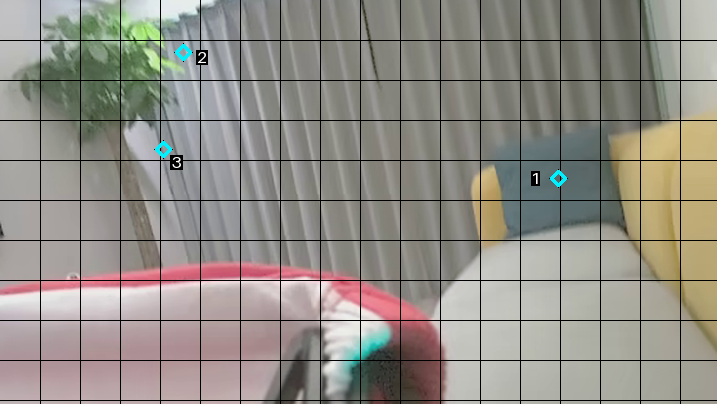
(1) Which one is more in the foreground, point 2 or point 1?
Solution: point 1
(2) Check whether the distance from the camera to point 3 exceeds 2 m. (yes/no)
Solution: yes
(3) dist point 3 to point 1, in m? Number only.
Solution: 2.72
